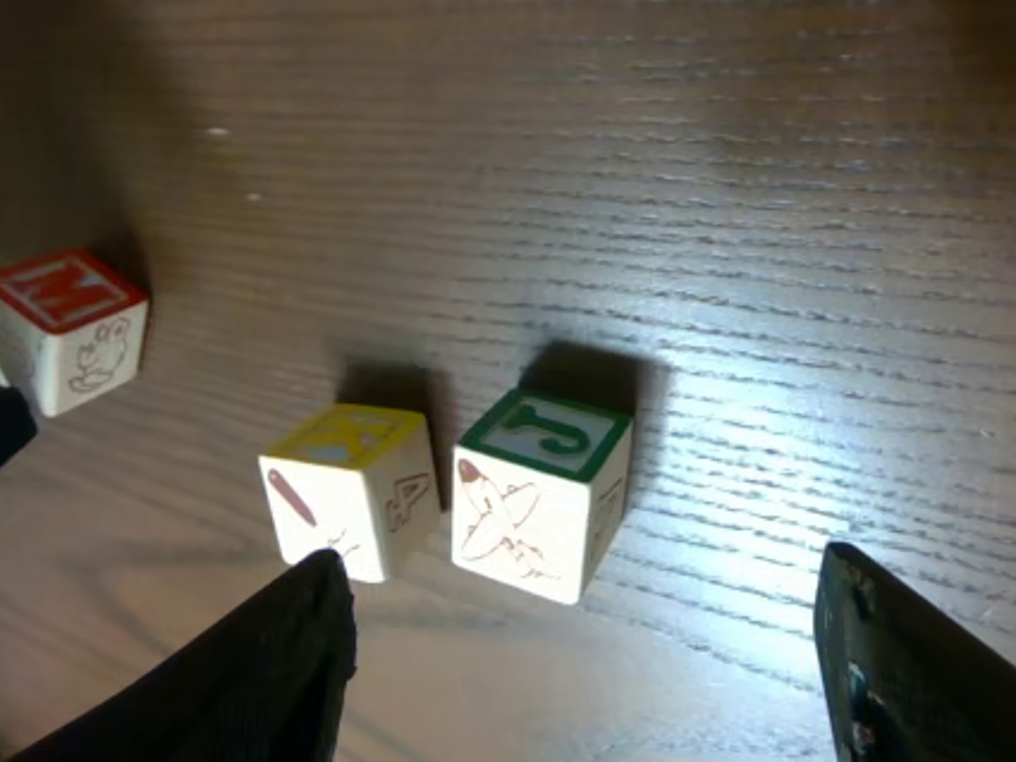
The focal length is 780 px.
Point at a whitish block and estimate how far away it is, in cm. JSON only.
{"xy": [350, 478], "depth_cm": 17.0}
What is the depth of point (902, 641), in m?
0.071
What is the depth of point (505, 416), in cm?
16.7
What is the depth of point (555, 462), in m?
0.153
